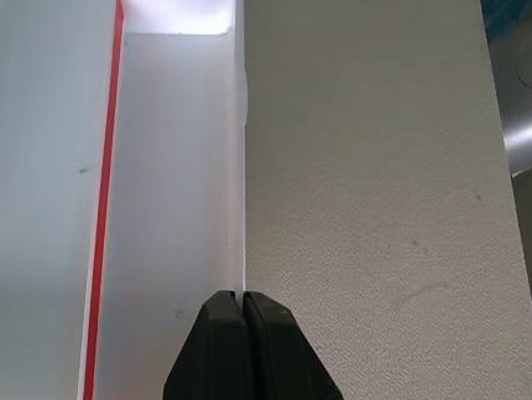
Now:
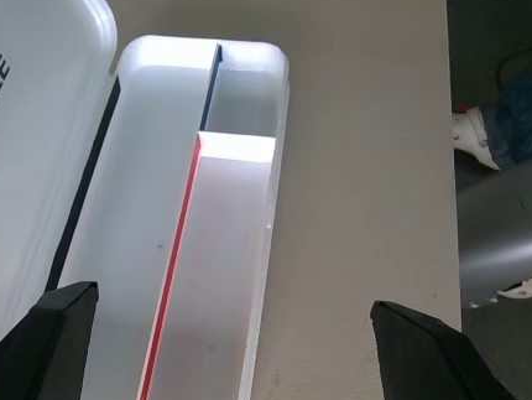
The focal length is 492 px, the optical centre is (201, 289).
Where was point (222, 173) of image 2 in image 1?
[159, 56]
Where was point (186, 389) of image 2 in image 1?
[150, 381]
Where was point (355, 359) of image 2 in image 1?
[389, 303]
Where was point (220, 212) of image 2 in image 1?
[166, 111]
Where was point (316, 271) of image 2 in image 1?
[315, 182]
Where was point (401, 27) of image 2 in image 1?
out of view
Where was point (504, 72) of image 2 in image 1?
out of view
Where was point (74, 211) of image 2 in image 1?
out of view
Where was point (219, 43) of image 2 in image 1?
out of view
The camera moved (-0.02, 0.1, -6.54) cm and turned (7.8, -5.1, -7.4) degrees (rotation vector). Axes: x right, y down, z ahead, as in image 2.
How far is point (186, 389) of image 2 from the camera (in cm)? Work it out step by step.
Same point in image 1: (150, 381)
Lens distortion: small
Corrected for the turn = (150, 381) rotated by (-7.8, 5.1, 7.4) degrees = (177, 447)
Parallax in y = 447 - 389 = 58 px
Pixels from centre = 447 - 289 = 158 px
Depth = (focal length * move down - pixels from centre * move ahead) / parallax = (492 * 0.1 - 158 * (-6.54)) / 58 = (49.2 - (-1033.32)) / 58 = 1082.52 / 58 = 18.7 cm
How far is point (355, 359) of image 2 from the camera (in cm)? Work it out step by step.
Same point in image 1: (389, 303)
Lens distortion: small
Corrected for the turn = (389, 303) rotated by (-7.8, 5.1, 7.4) degrees = (437, 401)
Parallax in x = 437 - 355 = 82 px
Pixels from centre = 437 - 201 = 236 px
Depth = (focal length * move right - pixels from centre * move ahead) / parallax = (492 * (-0.02) - 236 * (-6.54)) / 82 = (-9.84 - (-1543.44)) / 82 = 1533.6 / 82 = 18.7 cm
